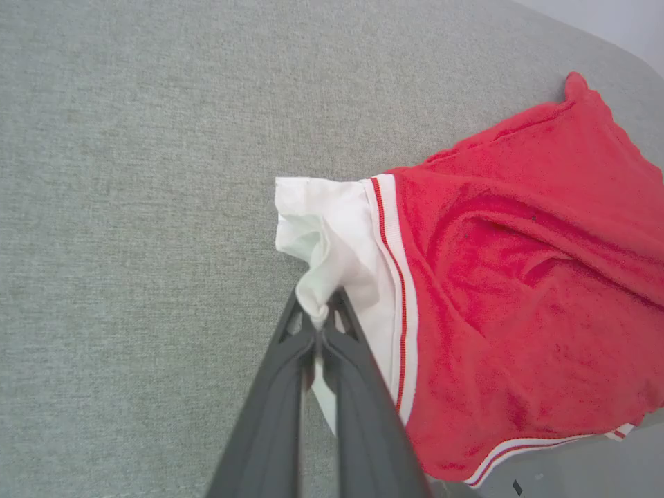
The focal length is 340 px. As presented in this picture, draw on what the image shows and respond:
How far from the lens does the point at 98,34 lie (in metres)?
0.189

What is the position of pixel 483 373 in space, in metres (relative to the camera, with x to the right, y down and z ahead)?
(0.083, 0.068, 0.180)

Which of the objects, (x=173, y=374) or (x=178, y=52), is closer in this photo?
(x=173, y=374)

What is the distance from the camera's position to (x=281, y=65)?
0.721 feet

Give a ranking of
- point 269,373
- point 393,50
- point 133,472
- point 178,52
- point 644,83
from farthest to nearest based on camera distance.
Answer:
point 644,83 → point 393,50 → point 178,52 → point 133,472 → point 269,373

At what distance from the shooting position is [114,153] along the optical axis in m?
0.166

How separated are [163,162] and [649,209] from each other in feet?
1.244

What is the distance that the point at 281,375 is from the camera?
0.069m

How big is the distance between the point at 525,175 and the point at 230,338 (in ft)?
0.763

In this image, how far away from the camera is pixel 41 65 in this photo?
0.563 feet

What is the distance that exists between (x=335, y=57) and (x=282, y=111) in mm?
69

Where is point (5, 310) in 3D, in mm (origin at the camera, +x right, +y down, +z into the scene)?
(-137, 26, 135)

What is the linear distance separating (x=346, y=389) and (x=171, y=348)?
11.4cm

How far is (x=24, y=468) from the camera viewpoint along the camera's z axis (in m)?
0.125

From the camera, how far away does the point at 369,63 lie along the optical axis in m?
0.248

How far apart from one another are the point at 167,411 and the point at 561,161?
0.322 metres

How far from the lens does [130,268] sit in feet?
0.504

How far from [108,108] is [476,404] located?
0.244m

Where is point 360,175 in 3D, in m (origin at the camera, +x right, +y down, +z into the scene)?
(0.017, -0.044, 0.207)

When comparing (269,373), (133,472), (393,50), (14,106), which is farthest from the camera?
(393,50)

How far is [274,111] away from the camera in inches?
8.03

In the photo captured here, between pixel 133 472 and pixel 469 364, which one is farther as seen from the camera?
pixel 469 364

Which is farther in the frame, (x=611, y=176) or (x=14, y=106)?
(x=611, y=176)
